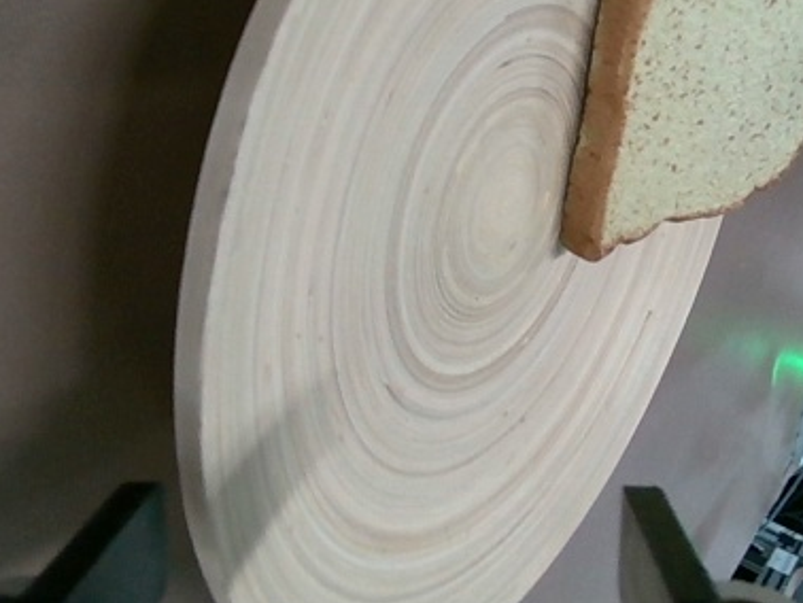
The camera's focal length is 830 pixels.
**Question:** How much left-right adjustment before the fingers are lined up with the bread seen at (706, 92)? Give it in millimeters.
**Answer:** Right by 106 mm

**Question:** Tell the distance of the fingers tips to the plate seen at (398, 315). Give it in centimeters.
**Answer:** Approximately 7.6 cm

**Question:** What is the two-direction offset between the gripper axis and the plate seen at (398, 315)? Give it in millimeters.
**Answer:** Left by 3 mm; up by 22 mm

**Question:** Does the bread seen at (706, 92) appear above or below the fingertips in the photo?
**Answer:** Above

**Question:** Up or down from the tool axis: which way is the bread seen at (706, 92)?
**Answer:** Up

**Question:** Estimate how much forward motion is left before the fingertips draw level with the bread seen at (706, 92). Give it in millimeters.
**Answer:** Approximately 148 mm

